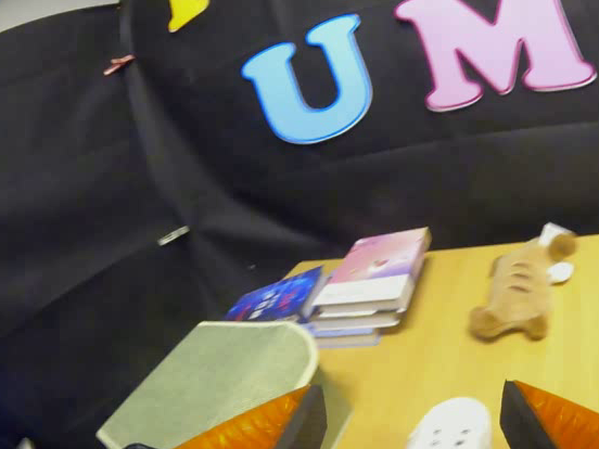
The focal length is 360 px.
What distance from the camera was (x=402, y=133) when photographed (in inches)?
29.78

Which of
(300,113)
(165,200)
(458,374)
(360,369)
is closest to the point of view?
(458,374)

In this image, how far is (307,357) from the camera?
14.09 inches

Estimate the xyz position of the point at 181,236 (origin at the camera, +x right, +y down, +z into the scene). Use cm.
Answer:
(-41.6, 4.2, 120.0)

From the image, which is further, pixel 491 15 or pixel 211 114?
pixel 211 114

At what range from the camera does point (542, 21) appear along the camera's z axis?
0.476m

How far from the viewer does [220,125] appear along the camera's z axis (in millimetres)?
1018

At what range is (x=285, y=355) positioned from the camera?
0.419 m

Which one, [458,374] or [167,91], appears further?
[167,91]

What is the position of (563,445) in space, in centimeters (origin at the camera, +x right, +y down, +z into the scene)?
(6.9, 7.4, 6.1)

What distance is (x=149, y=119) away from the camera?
1132 mm

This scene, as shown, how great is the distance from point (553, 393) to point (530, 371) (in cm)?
5.4

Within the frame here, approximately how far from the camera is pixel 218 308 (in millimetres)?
1207

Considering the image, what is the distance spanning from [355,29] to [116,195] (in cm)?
87.9

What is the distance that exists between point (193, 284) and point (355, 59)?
3.038ft

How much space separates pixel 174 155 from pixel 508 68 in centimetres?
102.4

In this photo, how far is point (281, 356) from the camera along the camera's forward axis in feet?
1.404

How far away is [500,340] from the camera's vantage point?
430mm

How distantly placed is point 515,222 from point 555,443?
76.2cm

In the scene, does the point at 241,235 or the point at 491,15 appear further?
the point at 241,235

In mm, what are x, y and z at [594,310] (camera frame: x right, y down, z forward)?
(422, 146, 375)

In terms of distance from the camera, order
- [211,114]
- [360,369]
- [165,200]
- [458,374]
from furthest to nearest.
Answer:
[165,200], [211,114], [360,369], [458,374]

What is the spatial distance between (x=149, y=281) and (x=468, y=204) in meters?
0.972
